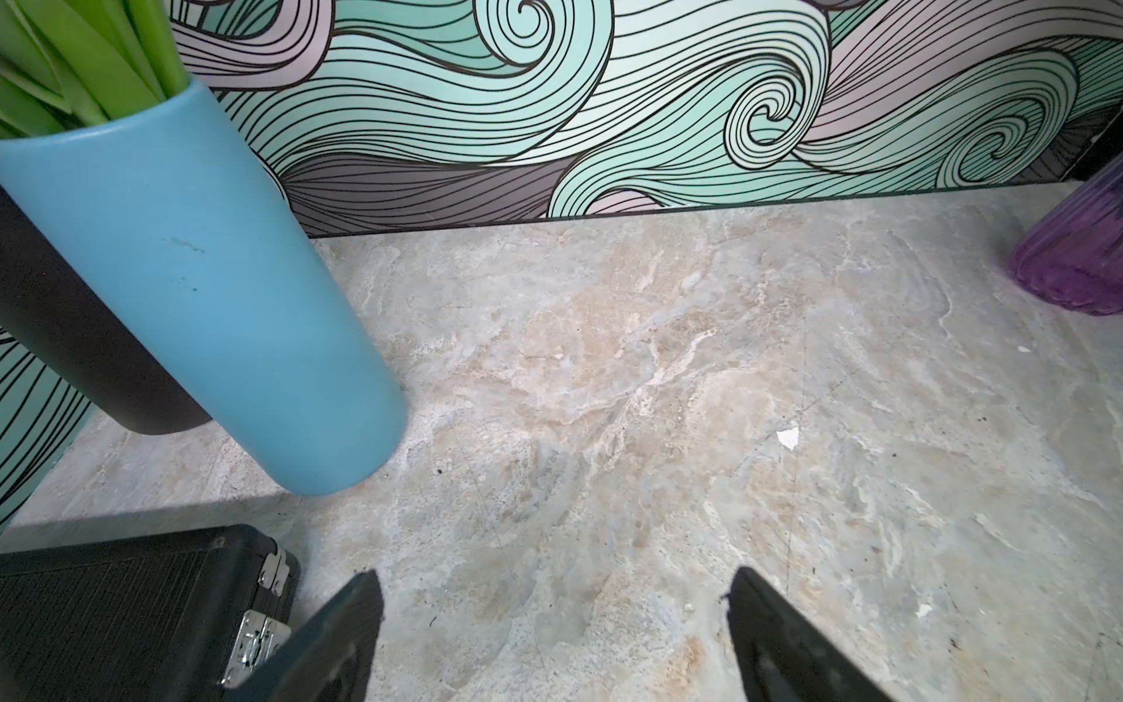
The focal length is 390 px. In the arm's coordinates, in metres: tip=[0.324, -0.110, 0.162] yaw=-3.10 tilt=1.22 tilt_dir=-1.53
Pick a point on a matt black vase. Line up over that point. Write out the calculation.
Matt black vase: pixel (91, 330)
Spot straight below the gripper: (560, 674)
Offset right in the image ≈ -0.294 m
Offset up in the image ≈ 0.156 m
Image right, in the arm's axes = (cos(yaw), sin(yaw)) = (cos(-3.10), sin(-3.10)) = (-0.999, -0.042)
Image up, in the arm's axes = (-sin(yaw), cos(yaw)) = (0.042, -0.999)
Move = offset right × image right + offset up × image up = -0.294 × (-0.999, -0.042) + 0.156 × (0.042, -0.999) = (0.300, -0.143) m
New position = tip + move = (0.324, -0.110) + (0.300, -0.143) = (0.624, -0.253) m
Distance to move = √(0.300² + (-0.143)²) = 0.332 m
Lined up before moving (within 0.02 m)? 0.332 ≥ 0.02, so no
